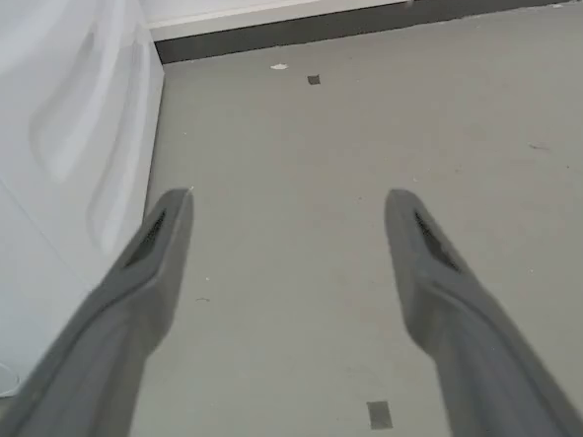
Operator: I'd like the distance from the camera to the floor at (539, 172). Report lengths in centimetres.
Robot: The camera is 53.9 centimetres from the floor at (539, 172).
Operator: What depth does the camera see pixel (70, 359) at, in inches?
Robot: Its depth is about 2.7 inches.
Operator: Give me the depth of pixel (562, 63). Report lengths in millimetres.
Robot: It's 639 millimetres away.
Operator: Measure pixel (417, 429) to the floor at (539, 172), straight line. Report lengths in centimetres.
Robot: approx 31.2 centimetres
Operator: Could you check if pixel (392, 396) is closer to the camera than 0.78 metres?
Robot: Yes
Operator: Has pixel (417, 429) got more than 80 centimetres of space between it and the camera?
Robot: No
